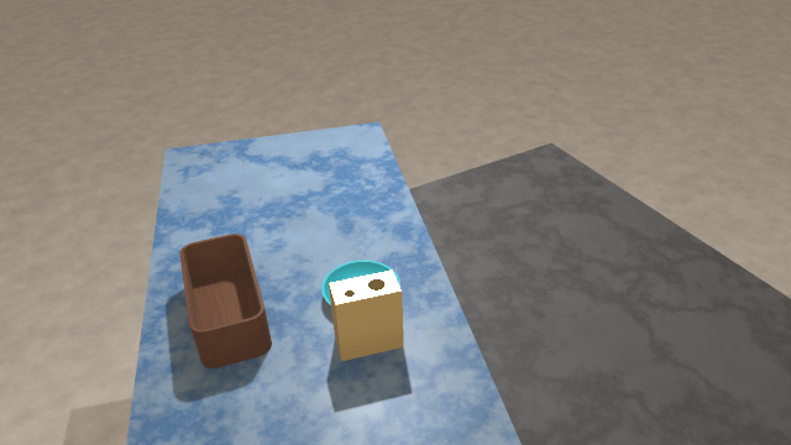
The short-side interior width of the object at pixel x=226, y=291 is 6.7 cm.
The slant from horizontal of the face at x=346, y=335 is 90 degrees.
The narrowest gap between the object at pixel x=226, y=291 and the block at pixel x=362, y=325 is 6.6 cm.
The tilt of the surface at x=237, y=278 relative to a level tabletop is 0 degrees.
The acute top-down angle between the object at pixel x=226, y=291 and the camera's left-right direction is 70 degrees.
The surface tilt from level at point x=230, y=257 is 90 degrees.
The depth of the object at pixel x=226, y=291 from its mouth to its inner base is 4.9 cm.
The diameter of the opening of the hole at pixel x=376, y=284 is 1.7 cm.
